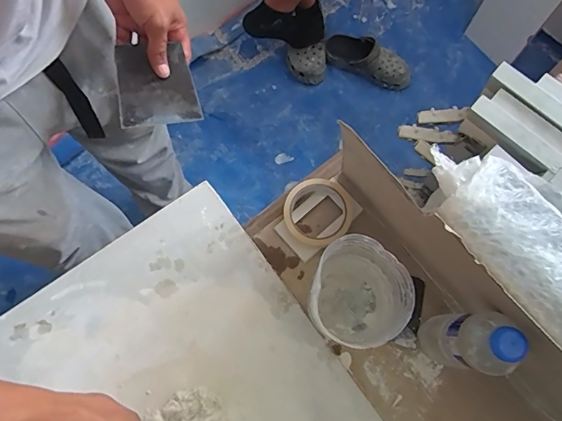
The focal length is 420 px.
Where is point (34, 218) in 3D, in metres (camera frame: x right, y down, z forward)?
(-0.339, 0.011, 0.616)

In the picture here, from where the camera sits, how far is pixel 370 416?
55.0 centimetres

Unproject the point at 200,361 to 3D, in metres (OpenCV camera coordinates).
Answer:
(-0.108, 0.205, 0.585)

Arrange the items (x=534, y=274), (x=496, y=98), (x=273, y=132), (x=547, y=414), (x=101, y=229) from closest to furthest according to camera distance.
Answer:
(x=534, y=274)
(x=496, y=98)
(x=547, y=414)
(x=101, y=229)
(x=273, y=132)

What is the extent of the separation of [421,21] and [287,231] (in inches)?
42.49

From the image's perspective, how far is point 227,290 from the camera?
61.0cm

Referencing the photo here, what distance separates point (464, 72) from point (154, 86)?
1058mm

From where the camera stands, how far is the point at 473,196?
0.375 m

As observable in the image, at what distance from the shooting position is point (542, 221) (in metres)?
0.369

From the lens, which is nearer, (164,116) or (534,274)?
(534,274)

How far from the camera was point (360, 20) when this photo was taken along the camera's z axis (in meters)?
1.370

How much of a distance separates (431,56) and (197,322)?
1.155 meters

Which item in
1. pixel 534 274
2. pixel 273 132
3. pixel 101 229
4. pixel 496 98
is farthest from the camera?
pixel 273 132

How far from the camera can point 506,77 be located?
0.442 m

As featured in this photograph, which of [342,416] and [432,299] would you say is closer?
[342,416]

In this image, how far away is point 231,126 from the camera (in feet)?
4.137

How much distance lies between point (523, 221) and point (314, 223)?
0.320 m

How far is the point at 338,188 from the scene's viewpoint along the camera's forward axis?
0.626 meters

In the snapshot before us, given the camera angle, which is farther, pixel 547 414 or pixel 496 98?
pixel 547 414

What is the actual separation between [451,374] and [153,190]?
0.761 metres

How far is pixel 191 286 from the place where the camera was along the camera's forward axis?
2.016ft

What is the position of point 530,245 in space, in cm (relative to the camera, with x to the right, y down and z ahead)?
(22.4, 3.1, 36.1)

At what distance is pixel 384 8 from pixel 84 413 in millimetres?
1388
